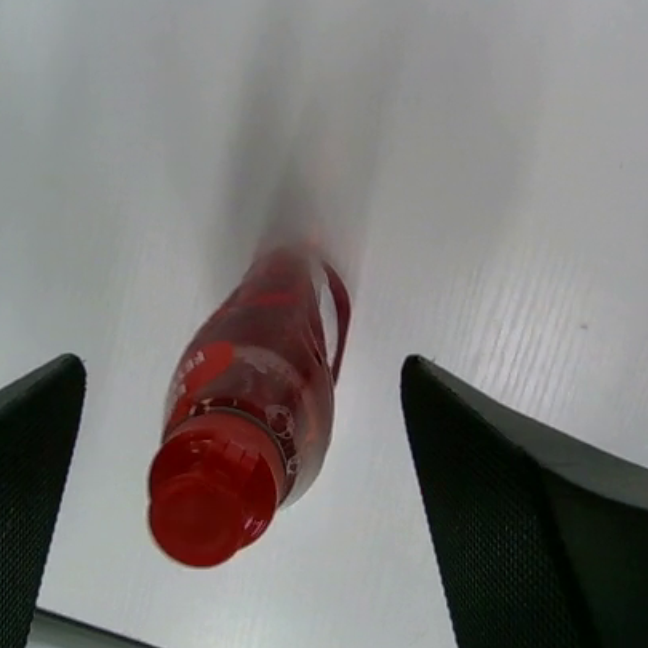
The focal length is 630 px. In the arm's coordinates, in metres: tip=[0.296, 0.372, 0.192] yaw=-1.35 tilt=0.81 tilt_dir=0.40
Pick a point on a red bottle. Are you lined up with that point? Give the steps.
Red bottle: at (250, 400)
Where the gripper would land, going straight down: (259, 348)
Gap right in the picture ≈ 0.002 m
Gap up in the picture ≈ -0.010 m
Picture right, in the arm's axes = (cos(yaw), sin(yaw)) = (cos(-1.35), sin(-1.35)) = (0.219, -0.976)
Picture up, in the arm's axes = (-sin(yaw), cos(yaw)) = (0.976, 0.219)
Move = gap right × picture right + gap up × picture up = 0.002 × (0.219, -0.976) + (-0.010) × (0.976, 0.219) = (-0.009, -0.004) m
New position = tip + move = (0.296, 0.372) + (-0.009, -0.004) = (0.287, 0.368) m
Length of the move = √((-0.009)² + (-0.004)²) = 0.010 m
Lined up (within 0.02 m)? 0.010 < 0.02, so yes
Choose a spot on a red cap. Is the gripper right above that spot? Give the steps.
Red cap: at (212, 474)
Where the gripper would land, going straight down: (259, 348)
Gap right in the picture ≈ -0.002 m
Gap up in the picture ≈ -0.018 m
Picture right, in the arm's axes = (cos(yaw), sin(yaw)) = (cos(-1.35), sin(-1.35)) = (0.219, -0.976)
Picture up, in the arm's axes = (-sin(yaw), cos(yaw)) = (0.976, 0.219)
Move = gap right × picture right + gap up × picture up = -0.002 × (0.219, -0.976) + (-0.018) × (0.976, 0.219) = (-0.018, -0.002) m
New position = tip + move = (0.296, 0.372) + (-0.018, -0.002) = (0.278, 0.370) m
Length of the move = √((-0.018)² + (-0.002)²) = 0.018 m
Lined up (within 0.02 m)? 0.018 < 0.02, so yes
